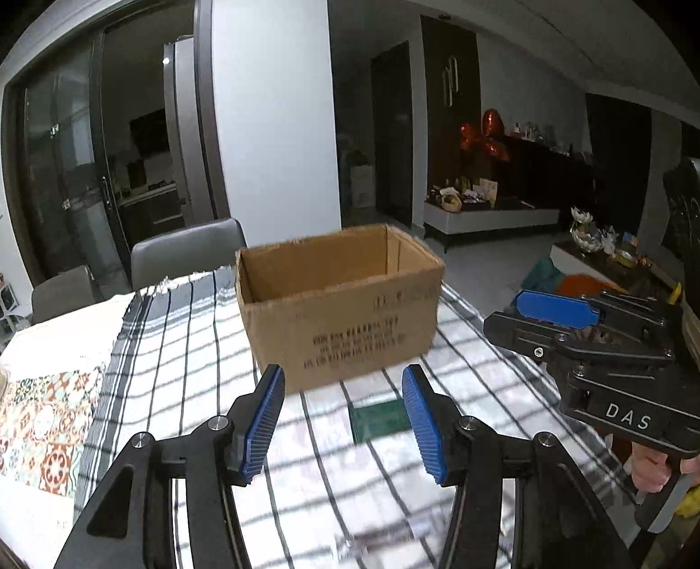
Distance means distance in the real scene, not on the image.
How much is the distance from point (x=195, y=328) to point (x=491, y=121)? I'd say 2.9 meters.
How much is the distance from point (x=551, y=150) to point (x=450, y=165)? I'd say 1.6 meters.
How much is the distance from point (x=423, y=509) to point (x=230, y=232)? I'd say 0.7 meters.
Looking at this photo, what's the depth of point (x=195, y=328)? Close to 0.5 meters.
